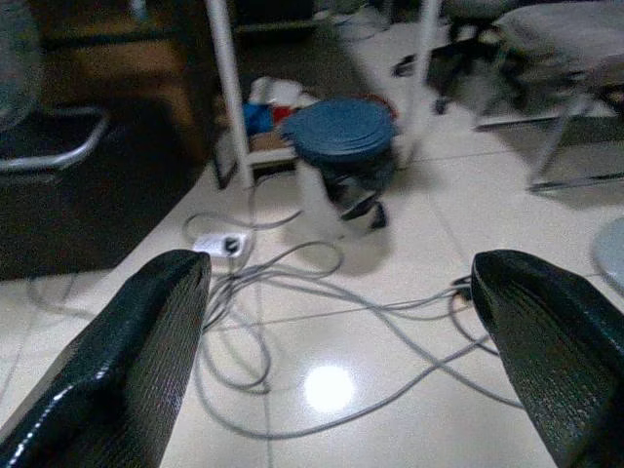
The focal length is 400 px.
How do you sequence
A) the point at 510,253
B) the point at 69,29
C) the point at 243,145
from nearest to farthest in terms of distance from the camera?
the point at 510,253
the point at 69,29
the point at 243,145

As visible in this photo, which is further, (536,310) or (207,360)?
(207,360)

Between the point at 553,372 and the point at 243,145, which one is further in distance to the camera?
the point at 243,145

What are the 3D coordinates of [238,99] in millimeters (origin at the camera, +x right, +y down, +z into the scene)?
(-194, -359, 1084)

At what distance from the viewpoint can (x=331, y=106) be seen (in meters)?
1.008

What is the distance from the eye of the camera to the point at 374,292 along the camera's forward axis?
1000 mm

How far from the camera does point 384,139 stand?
0.920m

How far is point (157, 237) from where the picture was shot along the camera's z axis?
117.7 cm

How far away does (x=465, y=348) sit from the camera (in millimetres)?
883

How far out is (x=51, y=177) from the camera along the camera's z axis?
0.867 meters

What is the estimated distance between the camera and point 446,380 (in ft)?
2.755

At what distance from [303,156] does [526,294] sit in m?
0.883

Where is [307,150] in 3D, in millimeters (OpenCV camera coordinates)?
(-4, -185, 915)

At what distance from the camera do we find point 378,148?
0.911 metres

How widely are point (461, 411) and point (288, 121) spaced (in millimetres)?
756

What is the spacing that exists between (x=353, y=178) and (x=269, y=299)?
36.7 centimetres

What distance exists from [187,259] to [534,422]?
3.17 inches

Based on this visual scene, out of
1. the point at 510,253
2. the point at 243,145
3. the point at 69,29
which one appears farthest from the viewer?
the point at 243,145

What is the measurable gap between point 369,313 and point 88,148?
0.752 metres

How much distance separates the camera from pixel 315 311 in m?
0.975

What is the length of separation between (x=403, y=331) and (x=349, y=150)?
1.430 ft

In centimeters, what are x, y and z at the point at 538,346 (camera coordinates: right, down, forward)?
(4.4, 2.2, 7.6)
